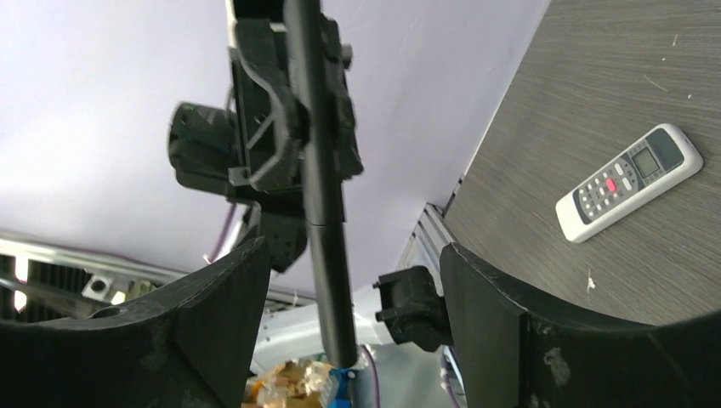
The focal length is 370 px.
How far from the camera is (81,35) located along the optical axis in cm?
55.7

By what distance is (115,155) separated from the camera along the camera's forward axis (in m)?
0.641

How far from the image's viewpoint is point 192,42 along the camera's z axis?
0.580m

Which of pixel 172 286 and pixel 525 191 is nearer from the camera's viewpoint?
pixel 172 286

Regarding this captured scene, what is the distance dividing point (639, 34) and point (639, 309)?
286 millimetres

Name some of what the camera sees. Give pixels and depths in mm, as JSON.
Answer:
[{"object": "white remote", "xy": [629, 181], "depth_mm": 334}, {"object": "black remote", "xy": [320, 195], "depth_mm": 142}]

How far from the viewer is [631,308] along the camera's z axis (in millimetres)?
318

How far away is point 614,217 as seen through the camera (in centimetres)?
34.9

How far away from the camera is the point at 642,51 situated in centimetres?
37.7

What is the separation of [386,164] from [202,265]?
43.1cm

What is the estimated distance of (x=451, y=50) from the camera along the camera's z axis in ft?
2.088

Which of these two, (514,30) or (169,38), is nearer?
(169,38)

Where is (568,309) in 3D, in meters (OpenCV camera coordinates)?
(0.044, 0.022, 0.077)

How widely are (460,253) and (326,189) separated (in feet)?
0.183

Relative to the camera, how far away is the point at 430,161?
0.723 metres

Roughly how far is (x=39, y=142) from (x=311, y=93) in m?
0.714

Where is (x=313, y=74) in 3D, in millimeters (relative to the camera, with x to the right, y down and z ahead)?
(-19, -50, 141)
